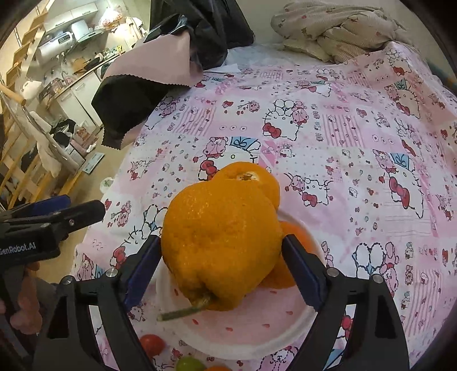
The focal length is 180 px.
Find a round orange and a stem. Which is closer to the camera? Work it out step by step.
Round orange: at (240, 170), depth ≈ 17.7 cm
Stem: at (200, 306), depth ≈ 8.7 cm
Compare the depths: 8.7 < 17.7
Closer to the camera: stem
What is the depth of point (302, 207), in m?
0.220
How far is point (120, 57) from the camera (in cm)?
30.7
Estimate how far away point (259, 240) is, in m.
0.095
